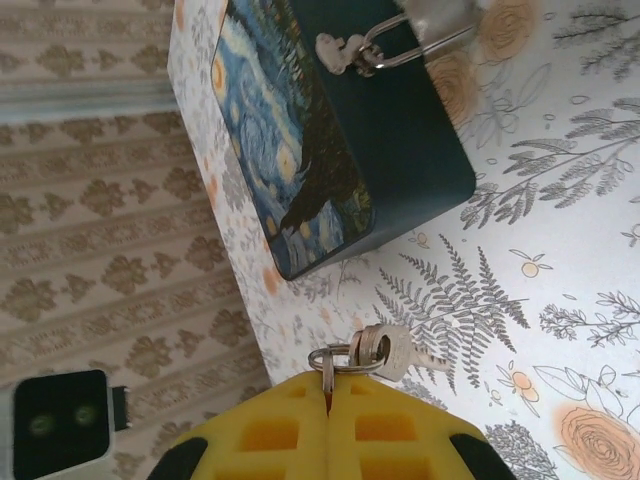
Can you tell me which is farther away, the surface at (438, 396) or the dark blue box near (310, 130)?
surface at (438, 396)
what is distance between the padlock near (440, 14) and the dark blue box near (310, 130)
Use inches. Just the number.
3.2
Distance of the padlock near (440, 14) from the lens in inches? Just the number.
7.2
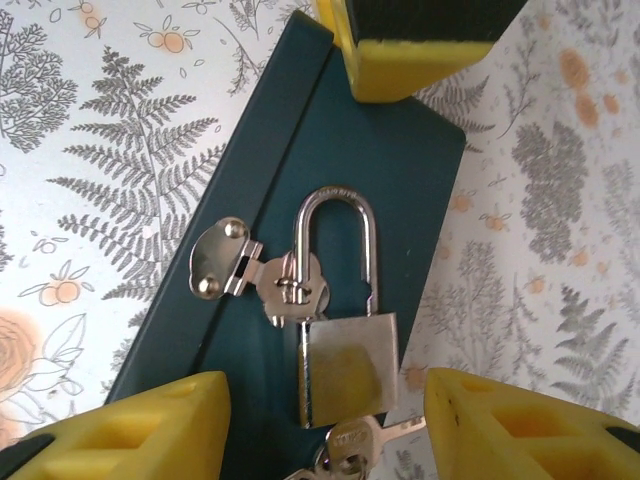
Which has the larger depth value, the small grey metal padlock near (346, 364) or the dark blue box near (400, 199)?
dark blue box
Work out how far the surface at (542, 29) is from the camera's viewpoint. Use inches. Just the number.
14.1
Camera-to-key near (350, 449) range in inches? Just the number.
4.4
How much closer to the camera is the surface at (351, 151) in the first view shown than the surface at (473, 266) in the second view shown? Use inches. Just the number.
4.7
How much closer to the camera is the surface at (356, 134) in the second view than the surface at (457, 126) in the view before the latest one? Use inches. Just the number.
3.4
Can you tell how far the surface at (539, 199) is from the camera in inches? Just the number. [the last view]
12.9
